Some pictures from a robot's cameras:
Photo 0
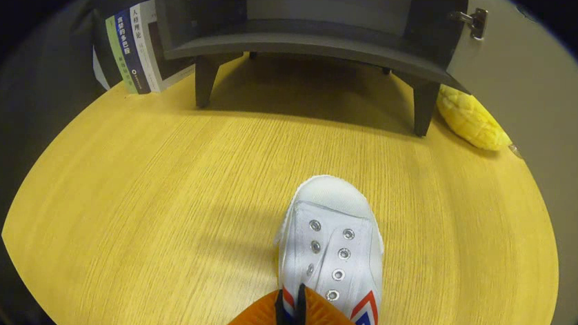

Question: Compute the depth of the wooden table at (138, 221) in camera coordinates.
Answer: 0.194 m

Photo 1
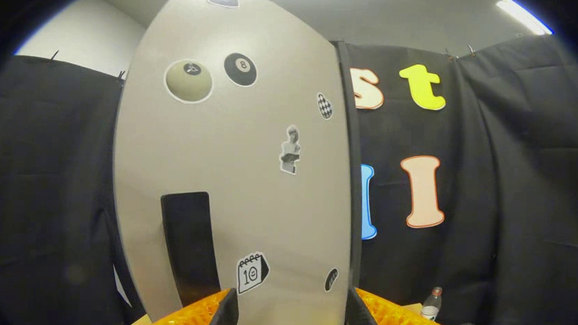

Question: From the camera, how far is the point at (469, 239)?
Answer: 0.620 m

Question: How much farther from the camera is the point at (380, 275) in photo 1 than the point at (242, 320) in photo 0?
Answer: 0.601 m

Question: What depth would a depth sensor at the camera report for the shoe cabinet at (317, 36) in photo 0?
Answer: 0.226 m

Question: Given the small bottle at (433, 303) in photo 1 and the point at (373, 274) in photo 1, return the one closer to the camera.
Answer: the small bottle at (433, 303) in photo 1

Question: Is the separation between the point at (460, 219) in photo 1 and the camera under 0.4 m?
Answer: no

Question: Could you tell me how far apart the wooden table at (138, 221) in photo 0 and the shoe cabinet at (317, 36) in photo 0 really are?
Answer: 0.307 m

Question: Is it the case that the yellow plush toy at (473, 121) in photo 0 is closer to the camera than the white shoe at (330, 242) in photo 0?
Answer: no

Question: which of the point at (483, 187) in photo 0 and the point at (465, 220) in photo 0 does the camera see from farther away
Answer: the point at (483, 187) in photo 0

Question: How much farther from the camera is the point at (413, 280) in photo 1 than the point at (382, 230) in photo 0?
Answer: 0.466 m

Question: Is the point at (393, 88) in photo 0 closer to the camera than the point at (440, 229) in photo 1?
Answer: yes

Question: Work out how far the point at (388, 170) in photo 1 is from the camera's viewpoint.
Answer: 0.752 m

